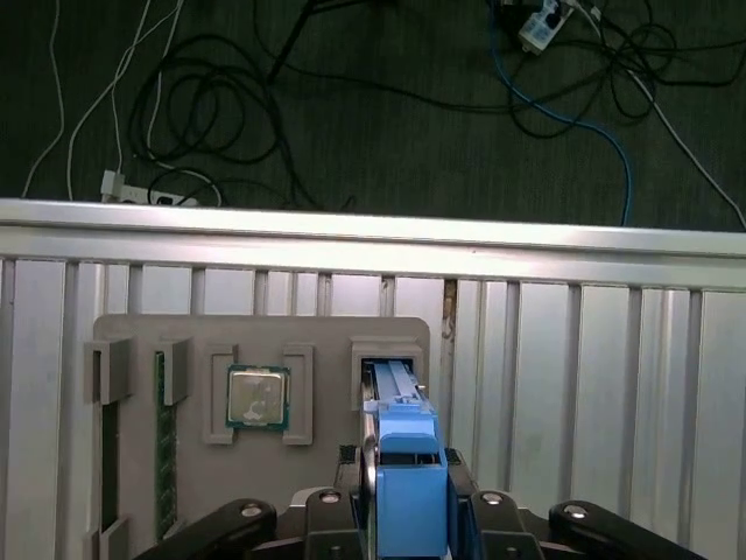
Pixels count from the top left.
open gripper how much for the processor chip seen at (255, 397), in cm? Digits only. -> 4
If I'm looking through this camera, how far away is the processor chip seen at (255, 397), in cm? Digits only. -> 27
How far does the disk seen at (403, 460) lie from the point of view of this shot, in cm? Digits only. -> 14
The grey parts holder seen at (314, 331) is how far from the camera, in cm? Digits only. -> 28
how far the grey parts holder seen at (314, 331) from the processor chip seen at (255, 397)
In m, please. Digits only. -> 0.05
